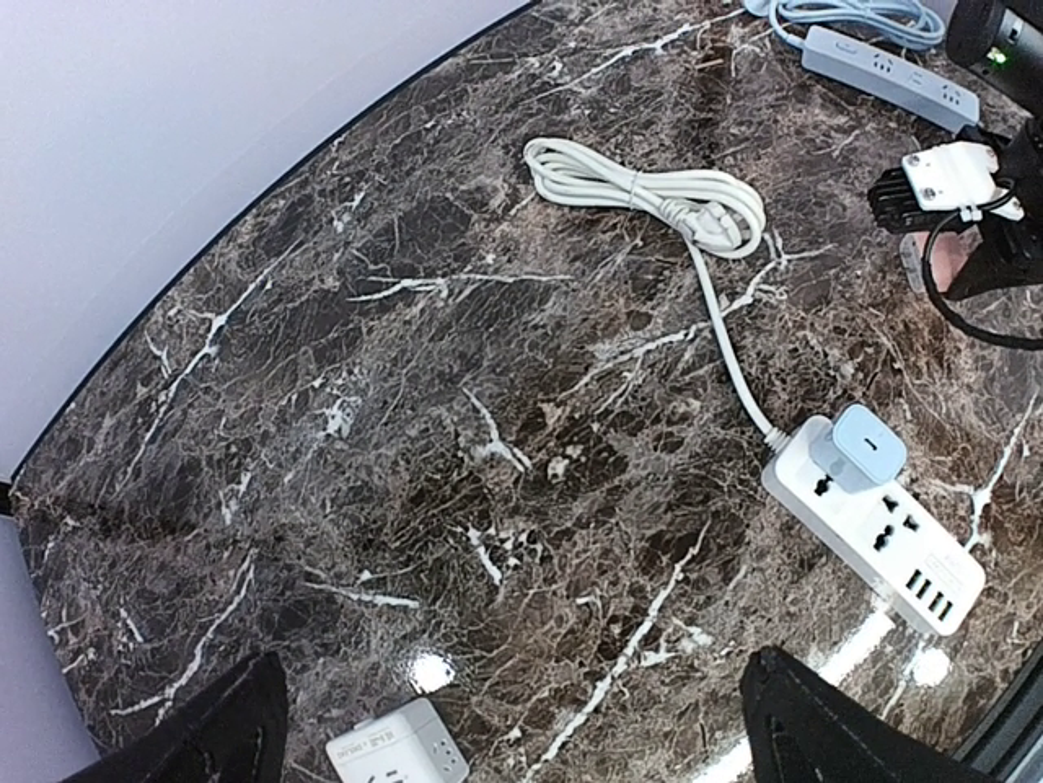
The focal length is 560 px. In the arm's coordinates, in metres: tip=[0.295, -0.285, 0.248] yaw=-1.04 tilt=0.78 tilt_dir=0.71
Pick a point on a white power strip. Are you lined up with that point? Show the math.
White power strip: pixel (877, 529)
Where the gripper would land if it went straight down: (591, 619)
Offset right in the image ≈ 0.169 m
Offset up in the image ≈ 0.034 m
Image right, in the arm's axes = (cos(yaw), sin(yaw)) = (cos(-1.04), sin(-1.04)) = (0.506, -0.862)
Image up, in the arm's axes = (-sin(yaw), cos(yaw)) = (0.862, 0.506)
Move = offset right · image right + offset up · image up = 0.169 · (0.506, -0.862) + 0.034 · (0.862, 0.506) = (0.115, -0.128) m
New position = tip + move = (0.295, -0.285) + (0.115, -0.128) = (0.410, -0.413) m
Length of the move = √(0.115² + (-0.128)²) = 0.172 m
Lined up (within 0.02 m)? 0.172 ≥ 0.02, so no
